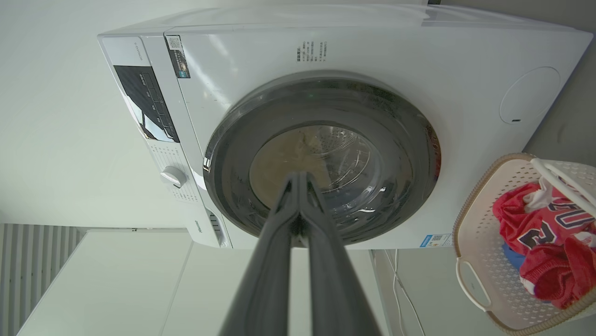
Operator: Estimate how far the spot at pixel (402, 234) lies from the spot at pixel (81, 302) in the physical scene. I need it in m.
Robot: 1.718 m
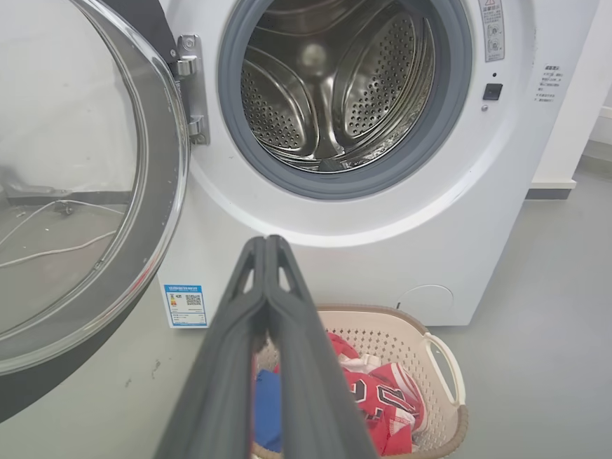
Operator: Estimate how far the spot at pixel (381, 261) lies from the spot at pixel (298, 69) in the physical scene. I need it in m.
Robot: 0.492 m
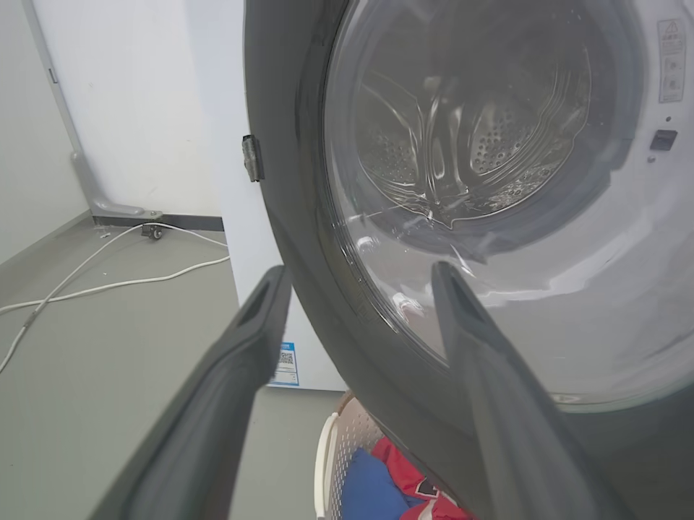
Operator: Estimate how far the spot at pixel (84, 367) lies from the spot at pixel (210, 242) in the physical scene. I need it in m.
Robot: 0.484 m
